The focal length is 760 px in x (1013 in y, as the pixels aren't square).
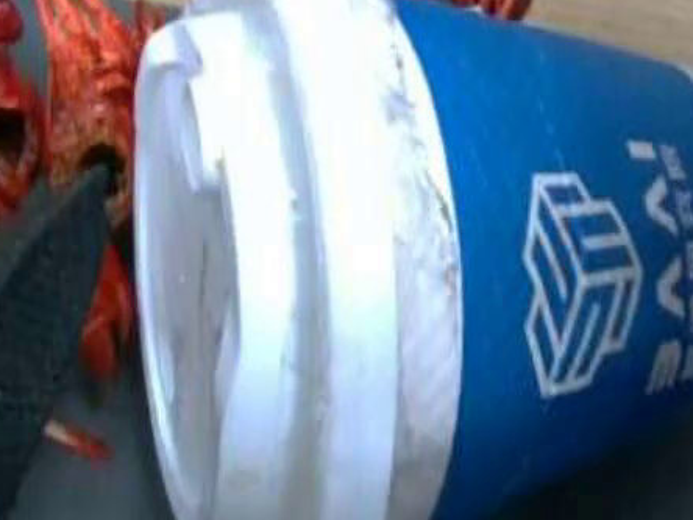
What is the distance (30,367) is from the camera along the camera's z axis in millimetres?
97

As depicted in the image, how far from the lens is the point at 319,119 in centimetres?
9.9

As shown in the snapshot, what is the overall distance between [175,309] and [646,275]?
7.8cm

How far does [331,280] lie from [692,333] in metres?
0.07

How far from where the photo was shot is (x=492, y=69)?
0.12 meters

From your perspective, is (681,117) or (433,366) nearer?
(433,366)

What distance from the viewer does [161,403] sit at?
0.452 ft

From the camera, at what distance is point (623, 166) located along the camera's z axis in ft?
0.41

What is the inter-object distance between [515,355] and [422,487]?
20 mm

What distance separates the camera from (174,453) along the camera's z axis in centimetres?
13.5

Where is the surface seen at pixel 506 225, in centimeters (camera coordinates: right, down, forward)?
(2.4, -0.4, 11.1)

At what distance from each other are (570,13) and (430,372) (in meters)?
0.19

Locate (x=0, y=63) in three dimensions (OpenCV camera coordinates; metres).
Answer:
(-0.092, -0.039, 0.199)

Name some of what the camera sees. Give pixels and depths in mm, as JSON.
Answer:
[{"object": "blue-white cup", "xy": [557, 252], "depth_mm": 115}]

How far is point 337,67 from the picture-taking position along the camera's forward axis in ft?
0.34

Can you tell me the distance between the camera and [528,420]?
11.6 cm

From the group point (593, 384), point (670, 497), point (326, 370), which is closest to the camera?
point (326, 370)

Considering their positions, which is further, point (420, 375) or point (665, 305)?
point (665, 305)
